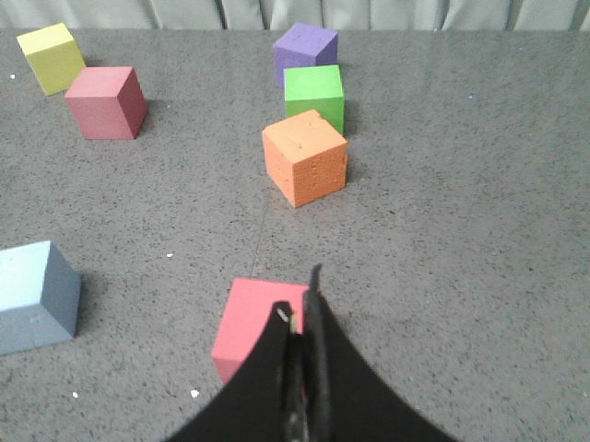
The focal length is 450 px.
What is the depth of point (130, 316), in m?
0.379
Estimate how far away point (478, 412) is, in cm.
31.4
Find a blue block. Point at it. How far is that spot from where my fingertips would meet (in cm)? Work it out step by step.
Where the fingertips would meet: pixel (303, 334), depth ≈ 11.7 cm
Blue block: pixel (32, 294), depth ≈ 32.9 cm
Ahead = object depth - fingertip depth = 32.9 - 11.7 = 21.2 cm
Right of the fingertips ≈ -18.9 cm
Down from the fingertips ≈ 2.8 cm
Distance = sqrt(ahead^2 + right^2 + down^2) = sqrt(21.2^2 + (-18.9)^2 + 2.8^2) = 28.5 cm
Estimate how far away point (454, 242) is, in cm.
41.1
